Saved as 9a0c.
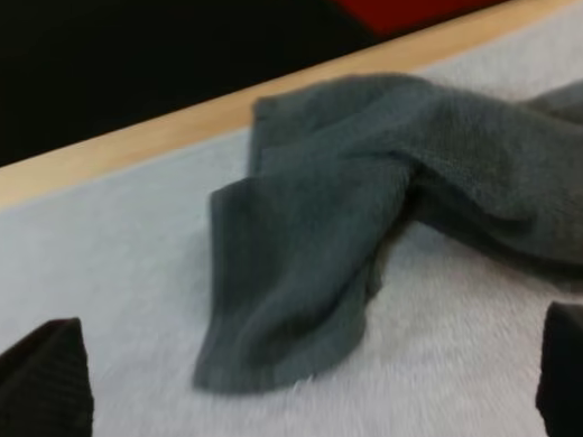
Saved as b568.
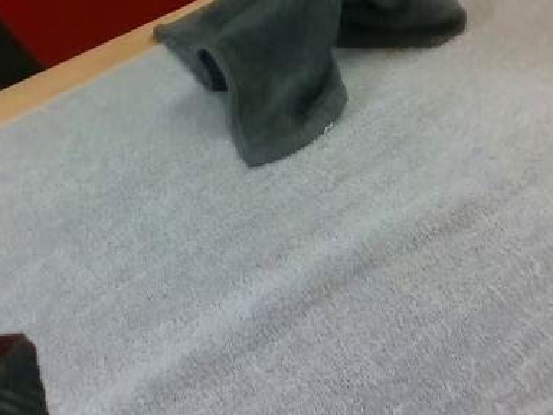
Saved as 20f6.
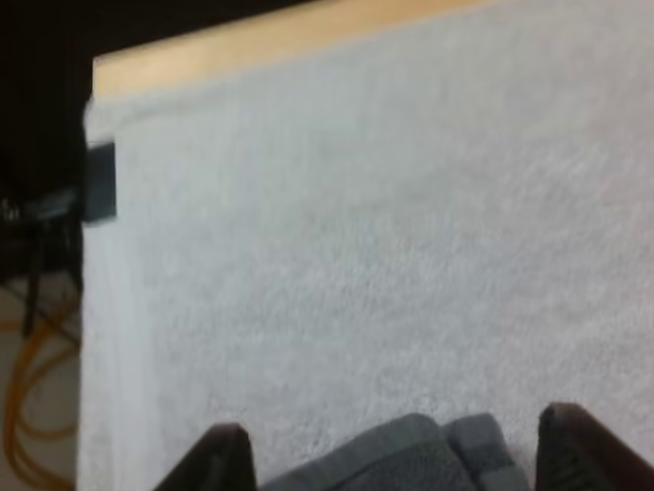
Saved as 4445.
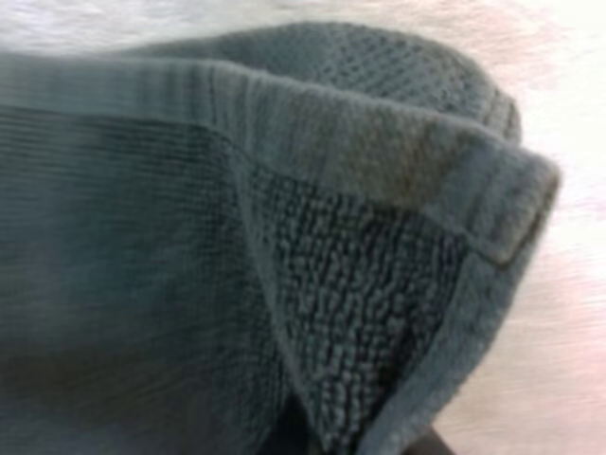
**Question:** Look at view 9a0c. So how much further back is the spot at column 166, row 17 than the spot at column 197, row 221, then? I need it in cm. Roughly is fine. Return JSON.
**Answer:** {"estimate_cm": 28}

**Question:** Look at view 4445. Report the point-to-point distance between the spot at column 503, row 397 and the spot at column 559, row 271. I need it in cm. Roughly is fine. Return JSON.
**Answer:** {"estimate_cm": 5}

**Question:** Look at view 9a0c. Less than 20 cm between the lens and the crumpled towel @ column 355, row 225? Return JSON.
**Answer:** {"estimate": false}

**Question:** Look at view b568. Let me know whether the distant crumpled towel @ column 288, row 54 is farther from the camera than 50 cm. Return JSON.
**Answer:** {"estimate": true}

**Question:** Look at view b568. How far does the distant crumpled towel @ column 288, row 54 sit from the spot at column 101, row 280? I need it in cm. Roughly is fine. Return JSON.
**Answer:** {"estimate_cm": 24}

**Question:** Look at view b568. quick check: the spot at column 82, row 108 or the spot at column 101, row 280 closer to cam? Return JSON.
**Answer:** {"estimate": "spot at column 101, row 280"}

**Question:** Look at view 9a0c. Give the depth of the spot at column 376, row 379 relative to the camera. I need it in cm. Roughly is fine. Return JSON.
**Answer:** {"estimate_cm": 35}

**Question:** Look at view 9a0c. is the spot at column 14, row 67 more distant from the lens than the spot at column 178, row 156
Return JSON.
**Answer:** {"estimate": true}

